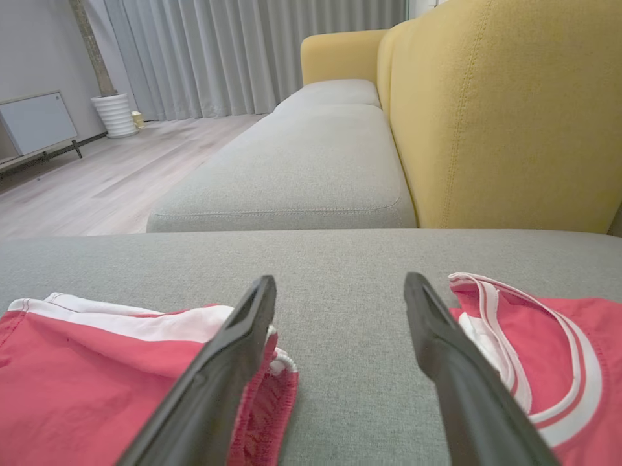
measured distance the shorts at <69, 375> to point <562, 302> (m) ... 0.39
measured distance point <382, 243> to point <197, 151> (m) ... 2.37
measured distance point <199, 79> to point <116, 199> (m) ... 2.47
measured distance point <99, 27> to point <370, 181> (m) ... 3.94
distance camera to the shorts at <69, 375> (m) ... 0.23
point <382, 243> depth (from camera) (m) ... 0.40
